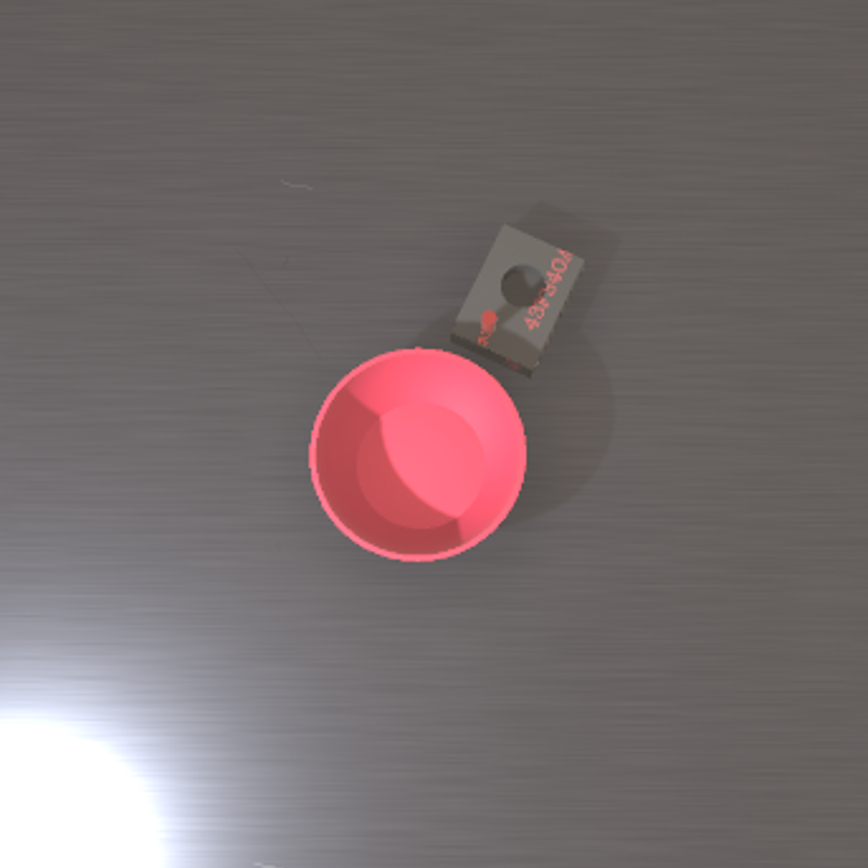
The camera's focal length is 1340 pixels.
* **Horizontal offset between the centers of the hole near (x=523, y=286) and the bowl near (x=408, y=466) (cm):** 10.4 cm
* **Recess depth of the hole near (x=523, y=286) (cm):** 1.2 cm
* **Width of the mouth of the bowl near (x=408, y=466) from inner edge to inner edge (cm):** 9.9 cm
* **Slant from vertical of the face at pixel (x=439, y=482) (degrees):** 90°
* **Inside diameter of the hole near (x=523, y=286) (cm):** 2.3 cm
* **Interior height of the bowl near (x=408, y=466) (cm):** 3.3 cm
